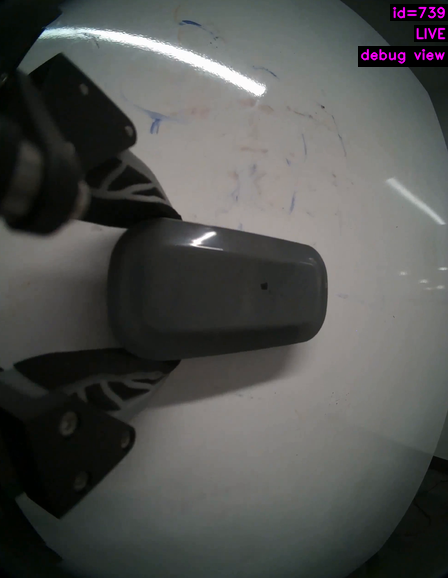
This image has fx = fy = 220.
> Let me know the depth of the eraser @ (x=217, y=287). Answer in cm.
9.6
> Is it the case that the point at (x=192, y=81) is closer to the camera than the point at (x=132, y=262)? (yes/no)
no
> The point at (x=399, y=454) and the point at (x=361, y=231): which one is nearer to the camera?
point at (x=361, y=231)
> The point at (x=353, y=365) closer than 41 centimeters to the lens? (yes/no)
yes
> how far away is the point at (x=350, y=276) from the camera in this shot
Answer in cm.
19.0
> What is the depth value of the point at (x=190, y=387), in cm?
12.2
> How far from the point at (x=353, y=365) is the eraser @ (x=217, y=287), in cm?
17.1
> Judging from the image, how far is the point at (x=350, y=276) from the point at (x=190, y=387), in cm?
16.1
